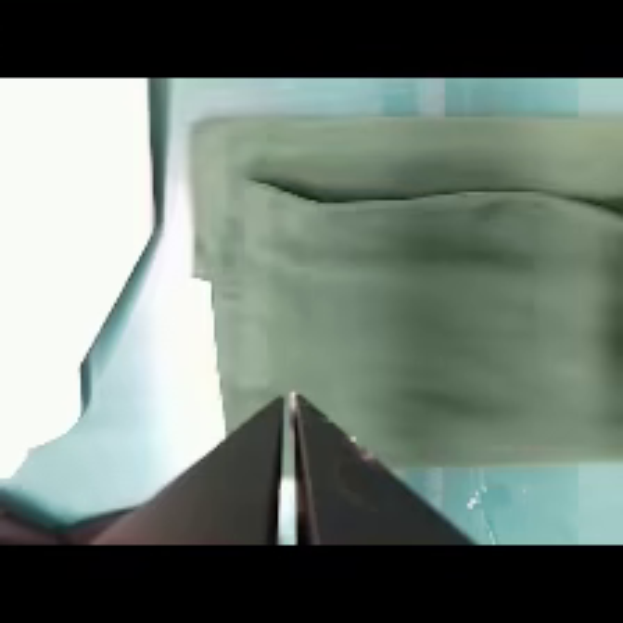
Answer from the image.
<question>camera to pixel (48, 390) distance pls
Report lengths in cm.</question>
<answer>About 40.5 centimetres from the camera.</answer>
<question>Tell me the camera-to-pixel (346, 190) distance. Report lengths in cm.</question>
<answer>Somewhere near 37.9 centimetres.</answer>
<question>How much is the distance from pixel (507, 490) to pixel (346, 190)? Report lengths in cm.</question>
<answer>I'd say 21.0 centimetres.</answer>
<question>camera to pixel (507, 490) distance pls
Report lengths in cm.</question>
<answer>Maybe 41.4 centimetres.</answer>
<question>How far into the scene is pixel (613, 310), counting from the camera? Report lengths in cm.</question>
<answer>Somewhere near 37.8 centimetres.</answer>
